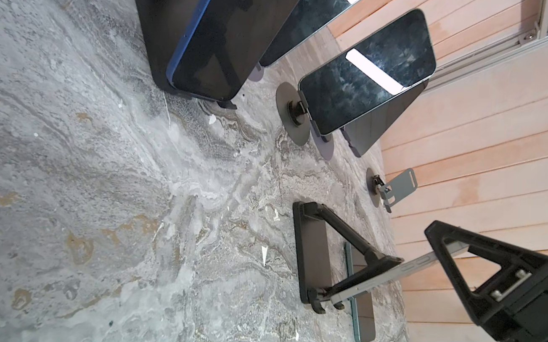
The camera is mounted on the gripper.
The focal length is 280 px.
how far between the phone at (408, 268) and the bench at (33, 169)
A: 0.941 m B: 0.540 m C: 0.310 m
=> C
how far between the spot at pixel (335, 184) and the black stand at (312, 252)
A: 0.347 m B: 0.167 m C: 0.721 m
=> B
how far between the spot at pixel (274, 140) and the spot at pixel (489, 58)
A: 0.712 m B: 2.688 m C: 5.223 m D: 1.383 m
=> A
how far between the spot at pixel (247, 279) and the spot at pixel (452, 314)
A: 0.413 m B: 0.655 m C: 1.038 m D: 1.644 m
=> B
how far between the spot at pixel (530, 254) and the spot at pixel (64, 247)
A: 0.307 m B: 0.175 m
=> A
